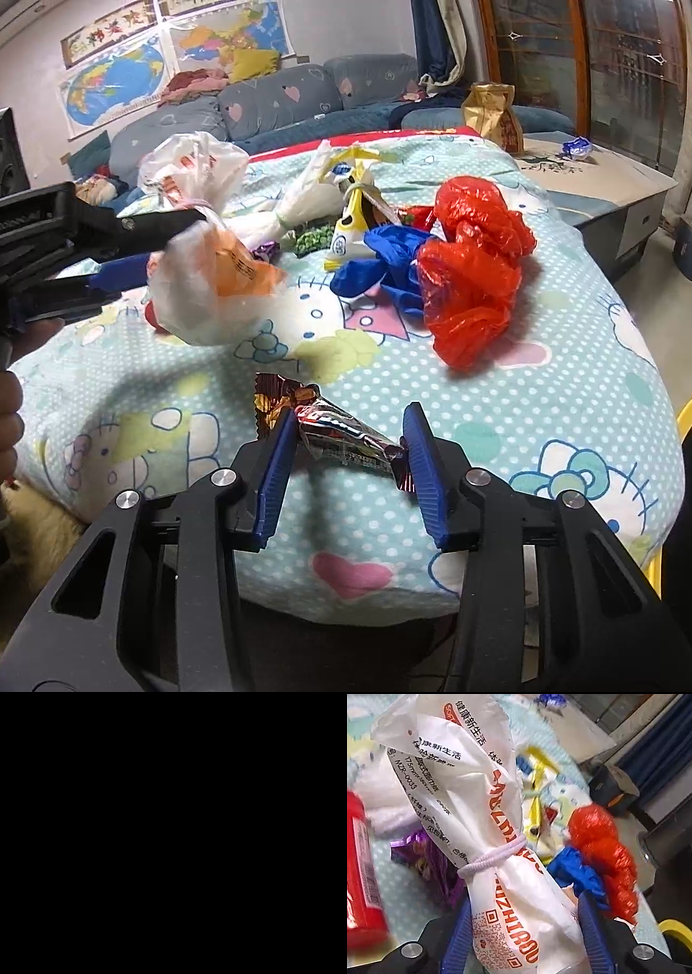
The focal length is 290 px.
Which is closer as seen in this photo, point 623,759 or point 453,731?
point 453,731

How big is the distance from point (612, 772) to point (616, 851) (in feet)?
5.618

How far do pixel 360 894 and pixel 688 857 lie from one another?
1386mm

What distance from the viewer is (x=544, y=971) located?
10.4cm

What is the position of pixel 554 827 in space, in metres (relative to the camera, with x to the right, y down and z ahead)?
(0.038, -0.008, 0.309)

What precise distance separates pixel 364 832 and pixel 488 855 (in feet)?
0.304

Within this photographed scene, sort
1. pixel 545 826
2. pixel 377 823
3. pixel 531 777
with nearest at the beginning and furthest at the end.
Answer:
pixel 377 823 → pixel 531 777 → pixel 545 826

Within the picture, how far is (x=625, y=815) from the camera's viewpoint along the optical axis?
208.0cm

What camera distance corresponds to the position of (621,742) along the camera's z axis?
6.310 feet

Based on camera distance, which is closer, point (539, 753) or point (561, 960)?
point (561, 960)

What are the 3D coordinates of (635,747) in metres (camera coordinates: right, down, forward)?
(0.841, -0.630, 1.889)

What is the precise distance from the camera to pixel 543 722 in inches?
18.94

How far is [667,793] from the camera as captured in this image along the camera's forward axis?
200.5 centimetres

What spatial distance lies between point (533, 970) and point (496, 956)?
1.6 cm

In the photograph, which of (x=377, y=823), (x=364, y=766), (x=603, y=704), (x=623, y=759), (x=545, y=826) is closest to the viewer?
(x=377, y=823)

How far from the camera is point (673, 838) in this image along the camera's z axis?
1.716m

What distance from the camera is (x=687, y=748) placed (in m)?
1.731

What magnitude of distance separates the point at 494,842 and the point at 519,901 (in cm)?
2.5

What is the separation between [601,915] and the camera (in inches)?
3.85

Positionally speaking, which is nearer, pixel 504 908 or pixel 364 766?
pixel 504 908

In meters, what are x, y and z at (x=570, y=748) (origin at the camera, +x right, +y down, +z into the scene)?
(0.185, -0.316, 1.006)

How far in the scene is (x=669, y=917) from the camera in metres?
0.972

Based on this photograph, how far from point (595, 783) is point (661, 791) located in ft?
1.983
